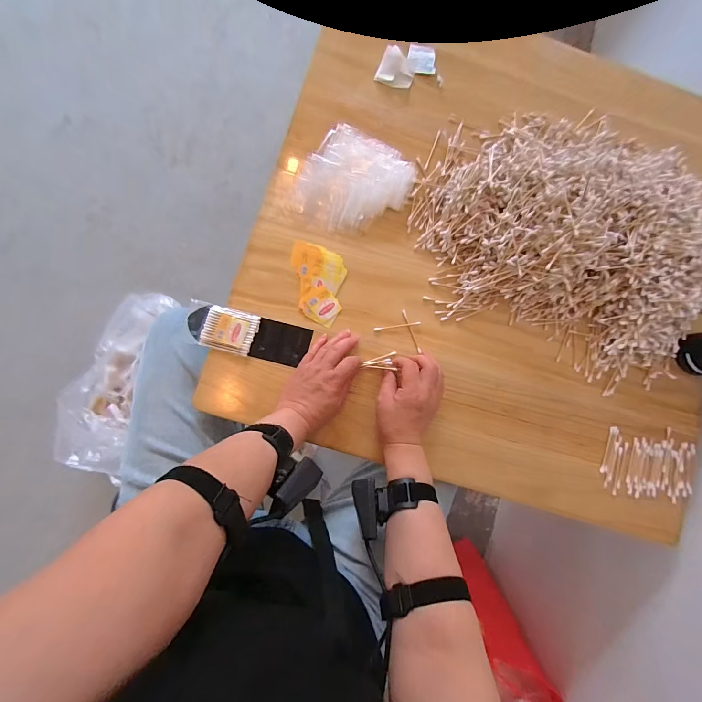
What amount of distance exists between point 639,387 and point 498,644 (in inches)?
24.73

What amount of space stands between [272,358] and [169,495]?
0.879 feet

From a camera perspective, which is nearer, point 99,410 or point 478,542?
point 99,410

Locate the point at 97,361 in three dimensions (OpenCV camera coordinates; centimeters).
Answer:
(-65.0, 2.6, 85.7)

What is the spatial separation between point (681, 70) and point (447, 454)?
1084 mm

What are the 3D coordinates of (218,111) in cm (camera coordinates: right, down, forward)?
(-40.2, -73.0, 101.6)

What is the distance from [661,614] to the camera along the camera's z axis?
0.531 metres

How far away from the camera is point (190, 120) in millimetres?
1011

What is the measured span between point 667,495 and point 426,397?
434 mm

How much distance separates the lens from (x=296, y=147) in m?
0.527

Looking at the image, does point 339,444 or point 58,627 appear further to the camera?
point 339,444

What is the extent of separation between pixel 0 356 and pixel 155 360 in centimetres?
96.8

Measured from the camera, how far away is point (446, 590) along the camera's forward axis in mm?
342

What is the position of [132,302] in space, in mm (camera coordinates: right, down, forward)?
(-588, -132, 899)

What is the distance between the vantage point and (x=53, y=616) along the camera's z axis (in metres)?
0.152

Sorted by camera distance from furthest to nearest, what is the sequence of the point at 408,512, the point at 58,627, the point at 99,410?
the point at 99,410 → the point at 408,512 → the point at 58,627

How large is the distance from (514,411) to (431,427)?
131mm

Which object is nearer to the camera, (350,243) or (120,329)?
(350,243)

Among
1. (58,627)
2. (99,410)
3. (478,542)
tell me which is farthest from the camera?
(478,542)

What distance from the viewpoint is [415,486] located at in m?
0.408

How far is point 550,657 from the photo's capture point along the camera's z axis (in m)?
0.740

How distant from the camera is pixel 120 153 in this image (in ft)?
3.258

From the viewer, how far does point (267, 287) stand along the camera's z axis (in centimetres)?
50.7
